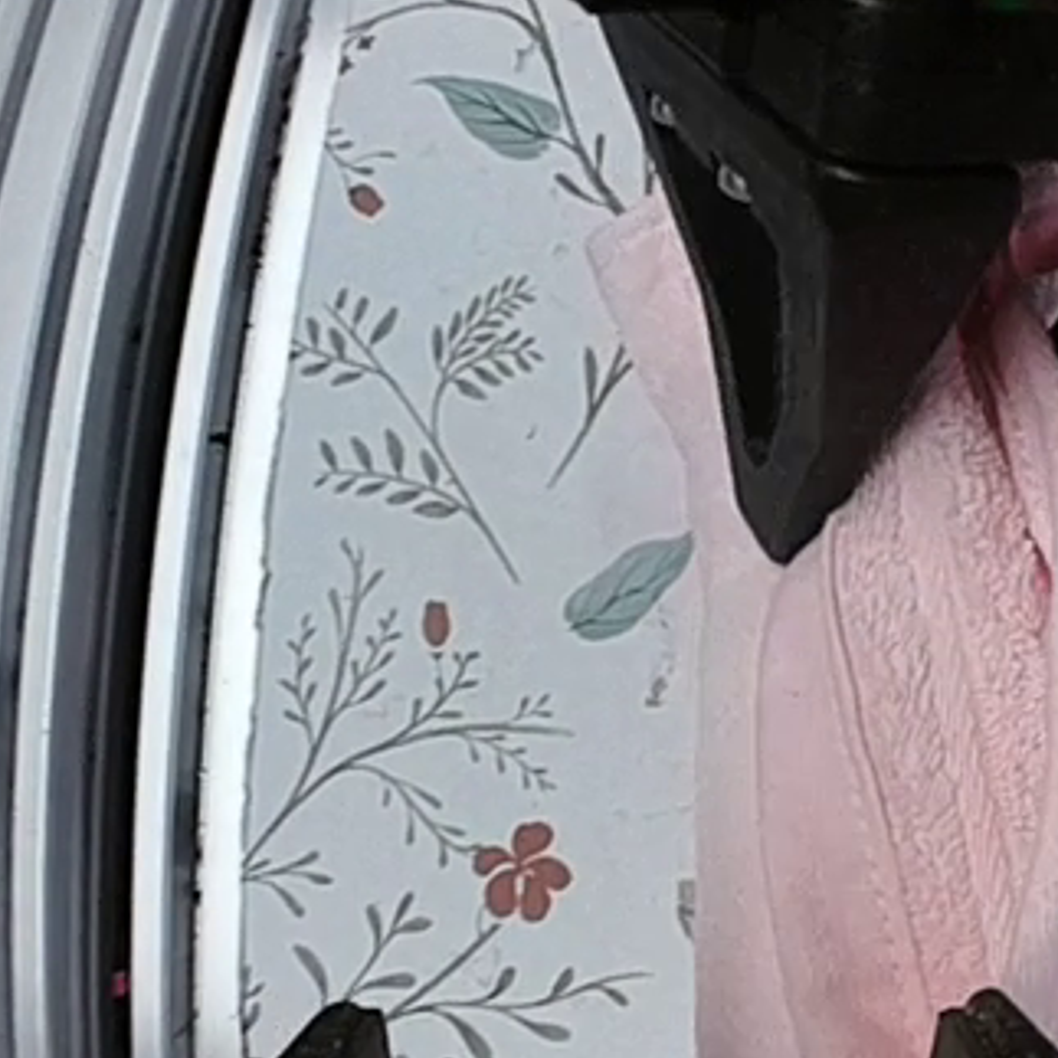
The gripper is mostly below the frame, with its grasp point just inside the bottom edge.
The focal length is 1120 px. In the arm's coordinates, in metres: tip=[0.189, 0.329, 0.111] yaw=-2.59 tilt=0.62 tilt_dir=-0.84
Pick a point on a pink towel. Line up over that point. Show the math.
Pink towel: at (915, 846)
Going straight down, the gripper lands at: (704, 934)
Gap right in the image ≈ 0.026 m
Gap up in the image ≈ 0.014 m
Image right, in the arm's axes = (cos(yaw), sin(yaw)) = (cos(-2.59), sin(-2.59)) = (-0.852, -0.524)
Image up, in the arm's axes = (-sin(yaw), cos(yaw)) = (0.524, -0.852)
Move = gap right × image right + gap up × image up = 0.026 × (-0.852, -0.524) + 0.014 × (0.524, -0.852) = (-0.015, -0.026) m
Goal = tip + move = (0.189, 0.329) + (-0.015, -0.026) = (0.174, 0.303) m
Distance to move = √((-0.015)² + (-0.026)²) = 0.030 m
Lined up already (within 0.02 m)? 0.030 ≥ 0.02, so no
